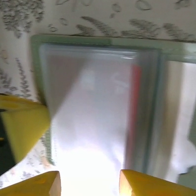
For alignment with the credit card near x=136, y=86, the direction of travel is right.
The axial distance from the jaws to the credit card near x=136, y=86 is 0.6 inches.
